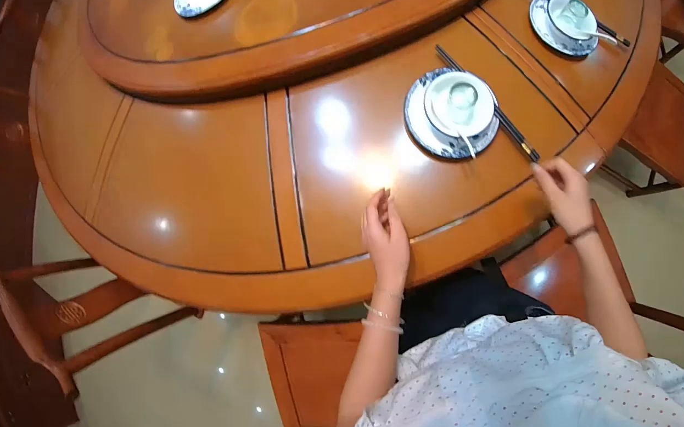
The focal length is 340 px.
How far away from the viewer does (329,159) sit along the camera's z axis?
290.3 centimetres

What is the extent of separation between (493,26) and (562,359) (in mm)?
603

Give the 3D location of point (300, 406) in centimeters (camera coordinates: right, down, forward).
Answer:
(-14.8, 58.3, 89.7)

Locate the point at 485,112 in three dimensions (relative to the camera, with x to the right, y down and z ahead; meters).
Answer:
(0.223, -0.158, 0.478)

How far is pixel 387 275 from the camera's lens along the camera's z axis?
0.436m

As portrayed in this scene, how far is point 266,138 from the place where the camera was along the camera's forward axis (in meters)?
0.593

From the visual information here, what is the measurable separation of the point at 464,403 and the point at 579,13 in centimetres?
66.3

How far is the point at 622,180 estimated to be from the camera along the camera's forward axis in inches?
41.88

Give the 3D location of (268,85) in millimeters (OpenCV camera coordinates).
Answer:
(-144, -233, 587)

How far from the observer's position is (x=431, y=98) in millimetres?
503

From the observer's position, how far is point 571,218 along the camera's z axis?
334 mm

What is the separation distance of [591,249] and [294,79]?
550 mm

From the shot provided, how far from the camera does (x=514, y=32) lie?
53.3 cm

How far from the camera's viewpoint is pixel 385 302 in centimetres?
43.1

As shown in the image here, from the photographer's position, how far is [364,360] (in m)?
0.399
